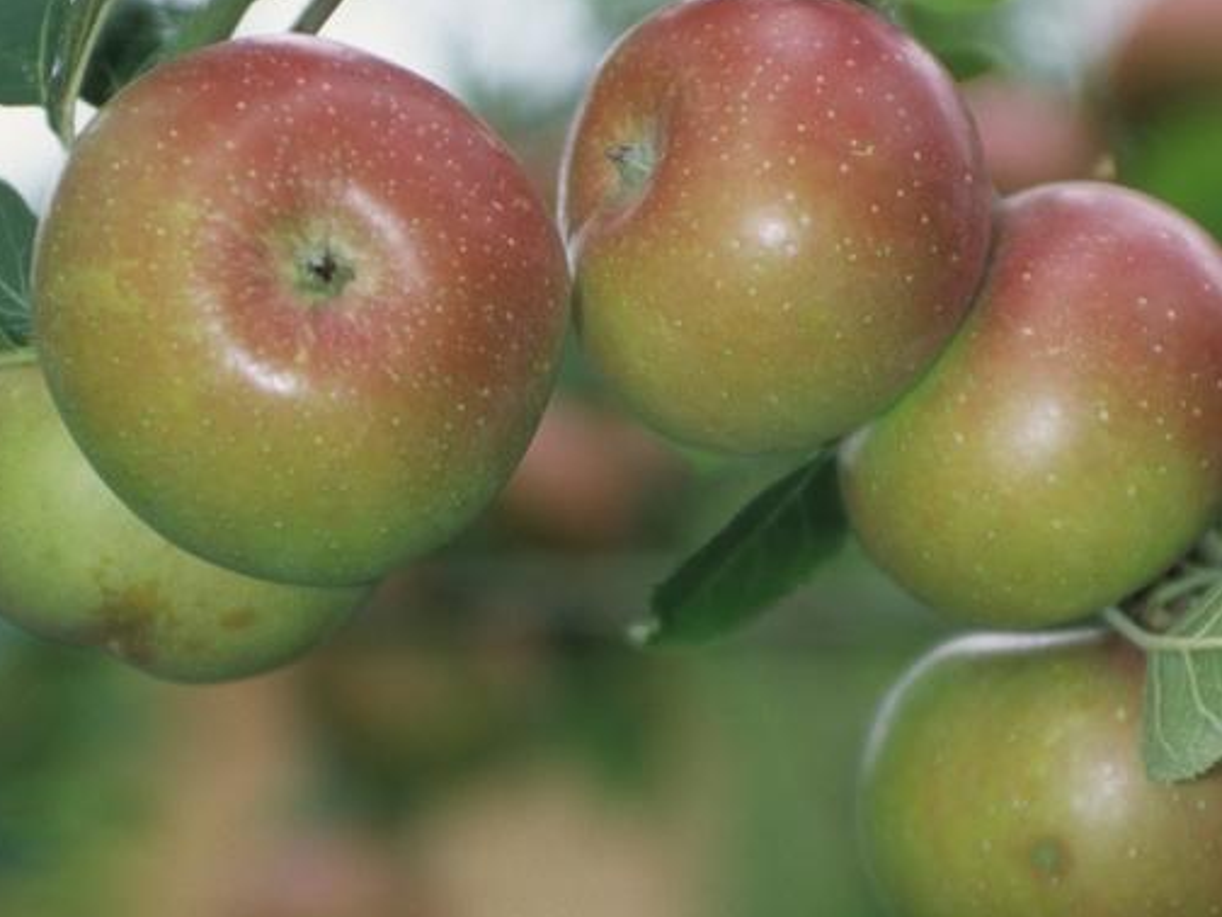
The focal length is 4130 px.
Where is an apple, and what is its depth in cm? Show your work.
Position in the image: (299, 309)
Edge pixels: (151, 71), (440, 539)
Apparent size = √((440 − 151)² + (539 − 71)²) = 550 px
Actual size ≈ 7.1 cm
Depth = focal length × actual size ÷ apparent size = 4130 × 7.1 ÷ 550 = 53.3 cm
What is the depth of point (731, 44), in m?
0.55
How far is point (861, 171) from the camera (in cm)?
54.3
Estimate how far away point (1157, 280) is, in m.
0.57
